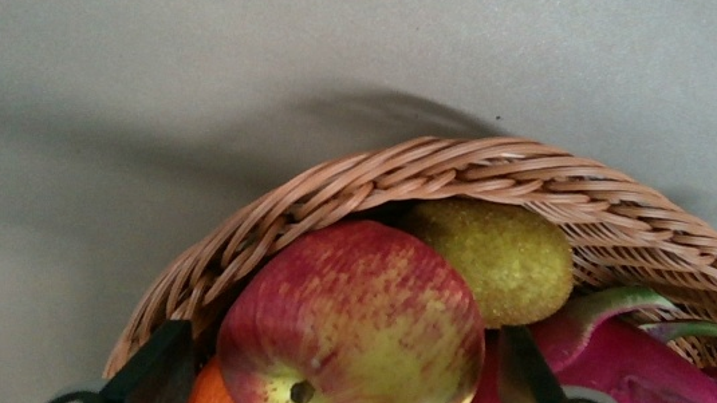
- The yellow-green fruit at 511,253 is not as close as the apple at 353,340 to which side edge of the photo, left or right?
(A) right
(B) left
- B
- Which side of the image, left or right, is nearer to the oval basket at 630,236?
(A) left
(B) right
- B
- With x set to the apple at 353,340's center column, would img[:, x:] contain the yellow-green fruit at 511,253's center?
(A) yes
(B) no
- A
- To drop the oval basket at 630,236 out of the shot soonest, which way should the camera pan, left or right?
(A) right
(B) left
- B
